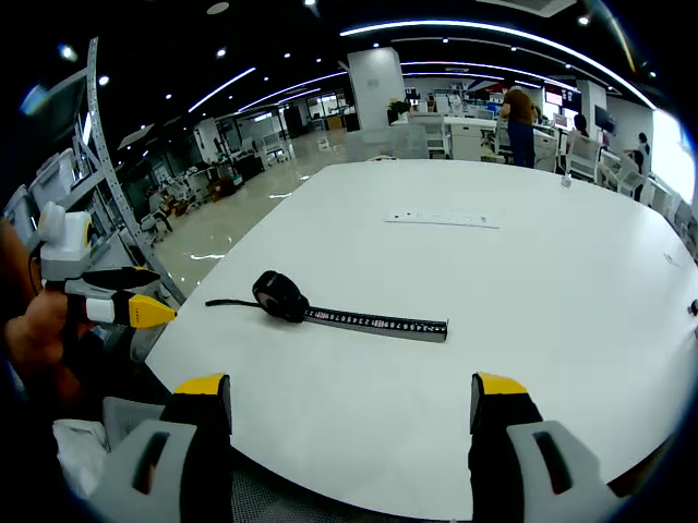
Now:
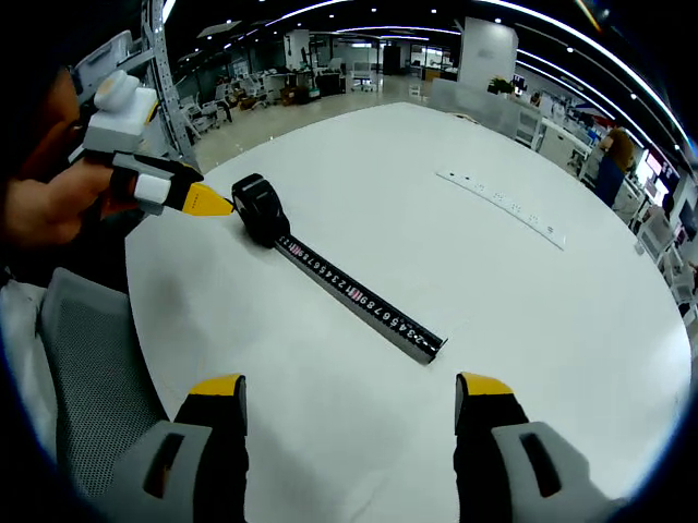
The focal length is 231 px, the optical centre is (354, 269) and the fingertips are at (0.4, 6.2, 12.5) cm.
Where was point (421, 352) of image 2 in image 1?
[437, 335]
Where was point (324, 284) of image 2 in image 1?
[355, 328]
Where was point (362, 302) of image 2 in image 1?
[386, 326]
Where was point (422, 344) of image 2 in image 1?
[435, 330]
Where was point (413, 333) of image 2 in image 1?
[427, 327]
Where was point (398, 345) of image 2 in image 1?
[420, 339]
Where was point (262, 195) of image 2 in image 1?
[283, 285]
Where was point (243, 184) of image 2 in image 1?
[265, 282]
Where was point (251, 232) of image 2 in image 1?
[283, 316]
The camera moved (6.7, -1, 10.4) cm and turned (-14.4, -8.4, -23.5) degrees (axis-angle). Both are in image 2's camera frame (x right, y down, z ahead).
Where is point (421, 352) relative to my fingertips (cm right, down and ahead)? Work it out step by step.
In image 1: (437, 335)
Lens distortion: too large to triangulate
Estimated depth ≈ 20.0 cm
Right of the camera ≈ 6.3 cm
Down from the camera ≈ 7.8 cm
From the fingertips = (right, down, depth) - fingertips = (6.3, 7.8, 20.0) - (0.4, 6.2, 12.5) = (5.9, 1.6, 7.5) cm
Between the fingers? no
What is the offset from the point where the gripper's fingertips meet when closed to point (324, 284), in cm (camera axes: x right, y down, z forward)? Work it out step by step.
In image 1: (355, 328)
Lens distortion: small
Corrected for the turn = (355, 328) rotated by (14.4, 8.4, 23.5) degrees = (376, 273)
Disparity in x = 376 - 324 = 52 px
Pixels from centre = 376 - 354 = 22 px
Depth = (focal length · move right - pixels from centre · move ahead) / disparity = (231 · 6.7 - 22 · 10.4) / 52 = (1547.7 - 228.8) / 52 = 1318.9 / 52 = 25.4 cm
Right of the camera = (x - centre x) · depth / focal length = (324 - 354) · 25.4 / 231 = -3.3 cm
Down from the camera = (y - centre y) · depth / focal length = (284 - 269) · 25.4 / 231 = 1.6 cm
From the fingertips = (right, down, depth) - fingertips = (-3.3, 1.6, 25.4) - (0.4, 6.2, 12.5) = (-3.7, -4.6, 12.9) cm
Between the fingers? no
